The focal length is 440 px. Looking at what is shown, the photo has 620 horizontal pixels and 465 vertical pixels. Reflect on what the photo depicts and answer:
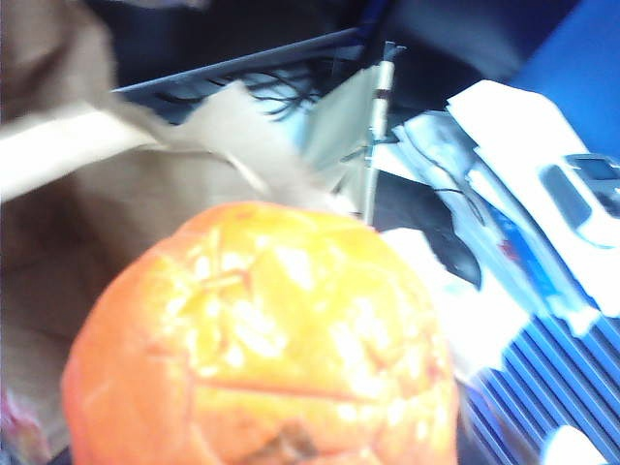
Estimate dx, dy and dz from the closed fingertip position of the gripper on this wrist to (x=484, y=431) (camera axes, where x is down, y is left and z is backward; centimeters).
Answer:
(20.2, -21.1, -44.1)

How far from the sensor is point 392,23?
591mm

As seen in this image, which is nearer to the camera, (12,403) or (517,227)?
(12,403)

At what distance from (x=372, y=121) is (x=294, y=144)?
0.153 metres

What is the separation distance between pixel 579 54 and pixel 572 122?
0.363 ft

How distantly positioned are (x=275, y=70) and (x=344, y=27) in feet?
0.442

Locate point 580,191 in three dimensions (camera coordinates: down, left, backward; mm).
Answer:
(-58, -359, -605)

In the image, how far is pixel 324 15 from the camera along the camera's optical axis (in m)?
0.561

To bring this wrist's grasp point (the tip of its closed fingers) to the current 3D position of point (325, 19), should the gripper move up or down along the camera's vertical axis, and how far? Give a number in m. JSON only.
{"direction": "up", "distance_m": 0.312}

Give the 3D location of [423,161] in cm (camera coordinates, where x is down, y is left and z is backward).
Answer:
(-11.9, -17.4, -72.6)

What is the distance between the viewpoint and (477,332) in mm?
612

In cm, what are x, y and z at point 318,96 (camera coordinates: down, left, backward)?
(-22.0, 0.0, -70.5)

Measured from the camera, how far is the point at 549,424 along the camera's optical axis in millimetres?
578

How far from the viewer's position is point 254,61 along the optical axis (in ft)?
1.684

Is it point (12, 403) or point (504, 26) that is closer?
point (12, 403)

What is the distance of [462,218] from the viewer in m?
0.698

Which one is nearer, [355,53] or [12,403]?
[12,403]

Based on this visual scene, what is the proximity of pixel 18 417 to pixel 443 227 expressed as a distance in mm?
566

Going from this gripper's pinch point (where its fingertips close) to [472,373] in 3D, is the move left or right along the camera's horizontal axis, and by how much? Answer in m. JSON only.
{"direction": "right", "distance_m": 0.208}

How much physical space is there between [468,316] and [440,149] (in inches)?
10.85

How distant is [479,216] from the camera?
683mm

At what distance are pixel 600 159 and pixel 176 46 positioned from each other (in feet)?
2.013

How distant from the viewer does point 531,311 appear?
2.205ft

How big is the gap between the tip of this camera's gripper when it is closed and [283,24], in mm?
506

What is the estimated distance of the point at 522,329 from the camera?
64.9 cm
